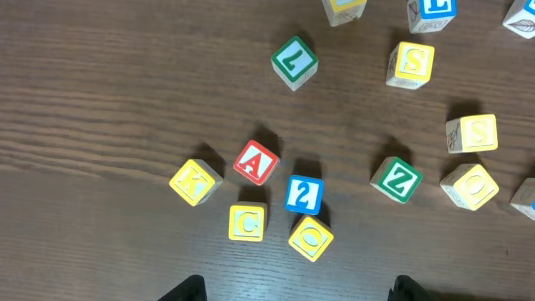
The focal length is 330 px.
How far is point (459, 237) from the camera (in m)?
0.307
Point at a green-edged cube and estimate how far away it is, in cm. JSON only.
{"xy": [396, 179], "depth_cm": 27.6}
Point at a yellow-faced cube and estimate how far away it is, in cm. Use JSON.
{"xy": [311, 237], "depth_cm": 27.9}
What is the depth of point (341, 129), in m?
0.305
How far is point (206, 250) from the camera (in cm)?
31.2
